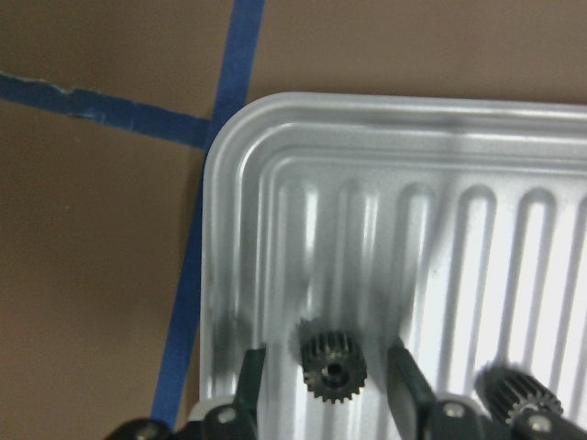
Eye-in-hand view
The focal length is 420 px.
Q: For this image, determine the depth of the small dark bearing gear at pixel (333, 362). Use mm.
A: 140 millimeters
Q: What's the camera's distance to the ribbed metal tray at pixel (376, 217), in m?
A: 0.144 meters
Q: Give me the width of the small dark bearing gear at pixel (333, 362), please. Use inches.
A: 0.8 inches
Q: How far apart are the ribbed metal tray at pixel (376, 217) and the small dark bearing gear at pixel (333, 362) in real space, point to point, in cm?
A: 5.0 centimeters
